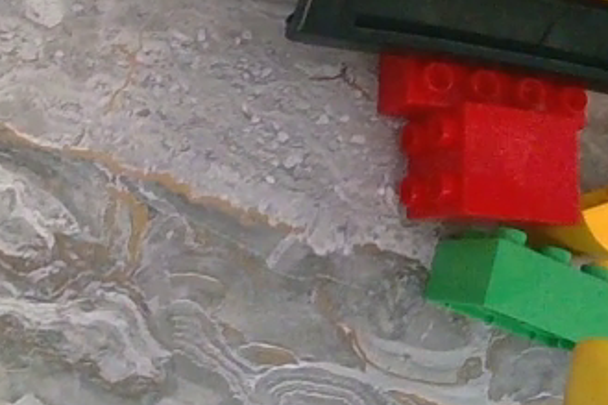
(1) Is the red brick at (492, 158) currently positioned left of the claw? Reply YES or NO.
Solution: NO
(2) To narrow the gripper's gap from the black bin at (470, 19), is a move to the left or to the right needed?
Solution: right
(3) With respect to the picture, does the black bin at (470, 19) head down or up to reach the red brick at (492, 158)?
Solution: down
